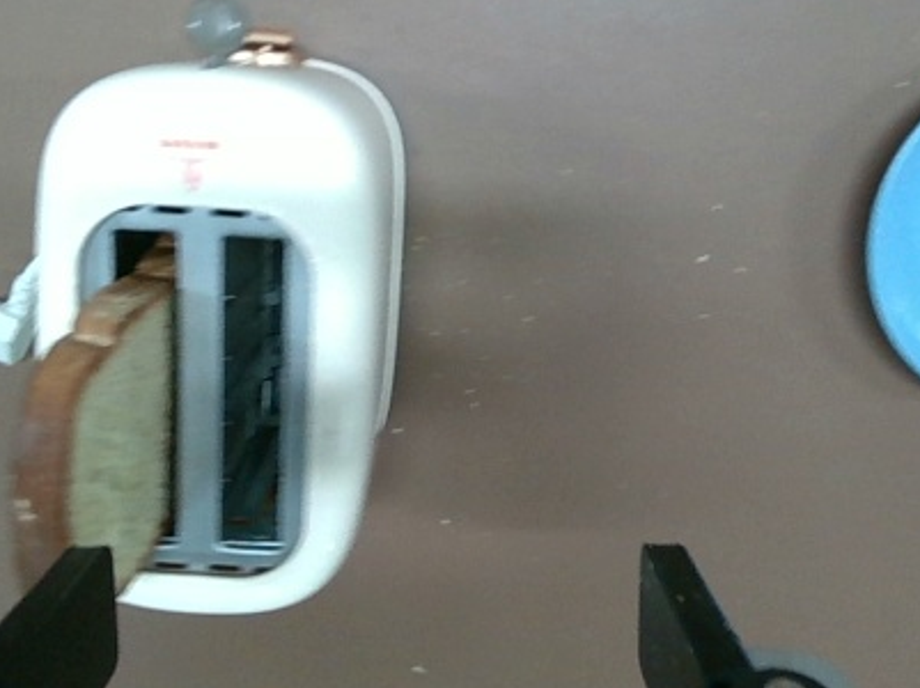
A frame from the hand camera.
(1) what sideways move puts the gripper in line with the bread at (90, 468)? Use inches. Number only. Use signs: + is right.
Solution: -4.0
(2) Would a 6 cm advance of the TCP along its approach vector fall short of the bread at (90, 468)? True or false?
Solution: true
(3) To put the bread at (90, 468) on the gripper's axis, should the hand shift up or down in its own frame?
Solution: down
